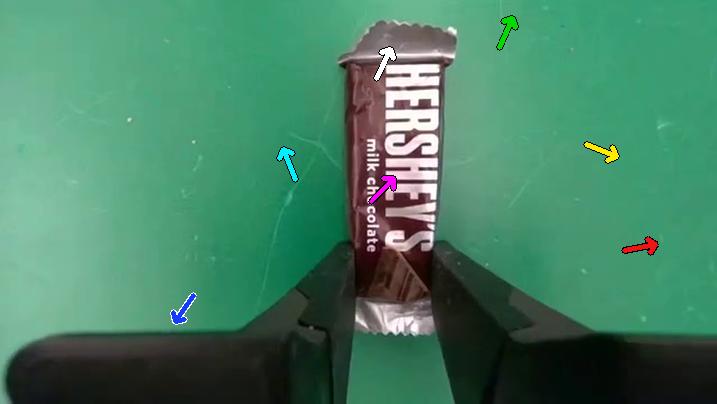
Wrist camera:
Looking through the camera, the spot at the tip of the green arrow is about 9.6 cm away.
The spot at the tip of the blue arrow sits 10.2 cm from the camera.
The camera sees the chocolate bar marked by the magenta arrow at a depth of 9.0 cm.
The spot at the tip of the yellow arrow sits 9.9 cm from the camera.
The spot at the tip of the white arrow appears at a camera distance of 8.8 cm.
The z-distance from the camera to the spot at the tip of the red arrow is 10.1 cm.
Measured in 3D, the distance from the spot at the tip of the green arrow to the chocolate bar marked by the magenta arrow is 5.4 cm.
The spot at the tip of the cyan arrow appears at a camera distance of 9.8 cm.
